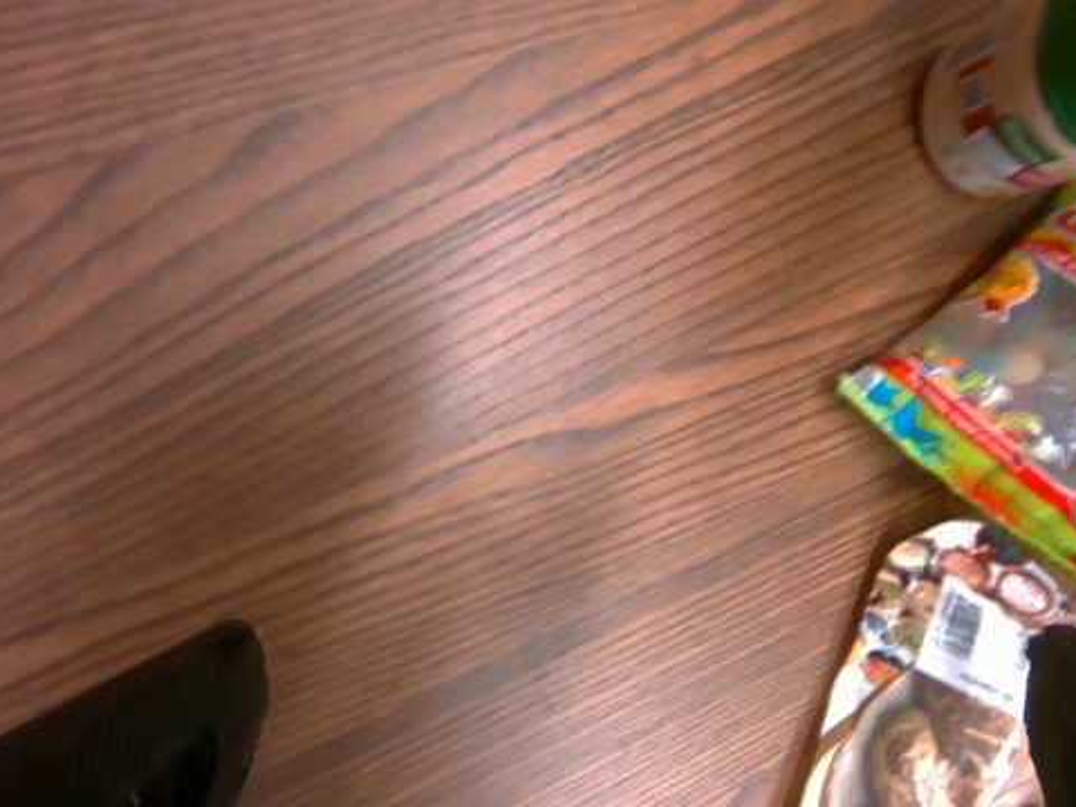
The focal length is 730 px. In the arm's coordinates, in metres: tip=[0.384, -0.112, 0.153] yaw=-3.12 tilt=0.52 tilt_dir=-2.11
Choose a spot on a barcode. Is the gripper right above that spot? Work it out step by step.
Barcode: pixel (958, 635)
Going straight down, the gripper lands at: (497, 491)
Error right in the image ≈ 0.172 m
Error up in the image ≈ -0.058 m
Image right, in the arm's axes = (cos(yaw), sin(yaw)) = (cos(-3.12), sin(-3.12)) = (-1.000, -0.022)
Image up, in the arm's axes = (-sin(yaw), cos(yaw)) = (0.022, -1.000)
Move = error right · image right + error up · image up = 0.172 · (-1.000, -0.022) + (-0.058) · (0.022, -1.000) = (-0.173, 0.054) m
New position = tip + move = (0.384, -0.112) + (-0.173, 0.054) = (0.211, -0.058) m
Distance to move = √((-0.173)² + 0.054²) = 0.181 m
Lined up (within 0.02 m)? 0.181 ≥ 0.02, so no
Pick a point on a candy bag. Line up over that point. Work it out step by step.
Candy bag: pixel (1056, 395)
Going straight down, the gripper lands at: (497, 491)
Error right in the image ≈ 0.195 m
Error up in the image ≈ 0.035 m
Image right, in the arm's axes = (cos(yaw), sin(yaw)) = (cos(-3.12), sin(-3.12)) = (-1.000, -0.022)
Image up, in the arm's axes = (-sin(yaw), cos(yaw)) = (0.022, -1.000)
Move = error right · image right + error up · image up = 0.195 · (-1.000, -0.022) + 0.035 · (0.022, -1.000) = (-0.194, -0.039) m
New position = tip + move = (0.384, -0.112) + (-0.194, -0.039) = (0.190, -0.151) m
Distance to move = √((-0.194)² + (-0.039)²) = 0.198 m
Lined up before moving (within 0.02 m)? 0.198 ≥ 0.02, so no
